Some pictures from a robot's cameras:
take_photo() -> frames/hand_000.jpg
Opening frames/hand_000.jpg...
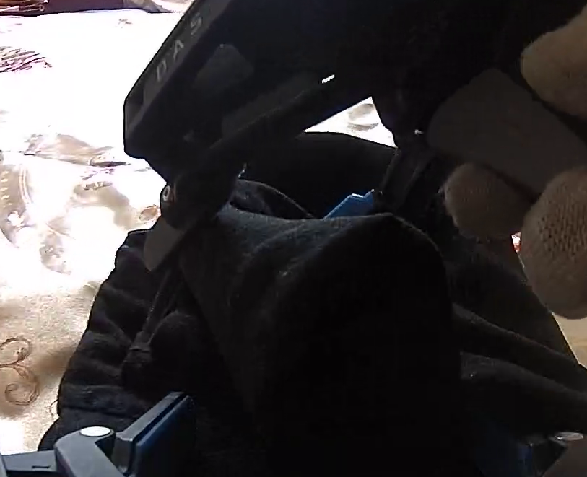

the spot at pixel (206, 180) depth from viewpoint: 14.5 centimetres
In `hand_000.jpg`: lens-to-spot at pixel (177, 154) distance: 13.9 centimetres
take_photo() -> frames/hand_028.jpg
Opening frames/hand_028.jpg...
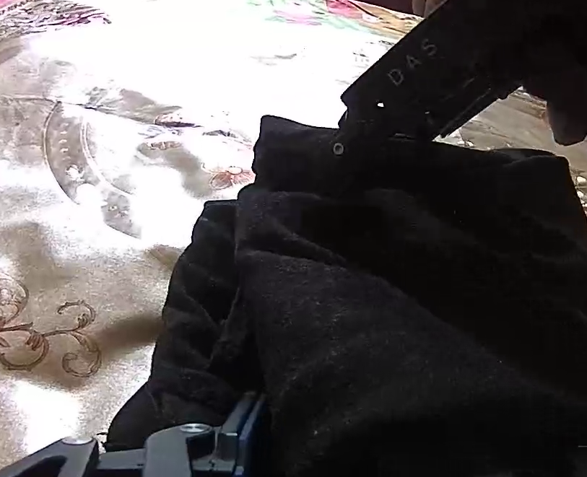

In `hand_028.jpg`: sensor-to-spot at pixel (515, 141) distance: 55.9 centimetres
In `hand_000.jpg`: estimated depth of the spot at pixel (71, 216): 34.8 centimetres
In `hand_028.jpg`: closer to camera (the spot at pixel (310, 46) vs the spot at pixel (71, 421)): The spot at pixel (71, 421)
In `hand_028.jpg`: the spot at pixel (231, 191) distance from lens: 33.2 centimetres
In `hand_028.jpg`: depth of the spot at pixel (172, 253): 27.6 centimetres
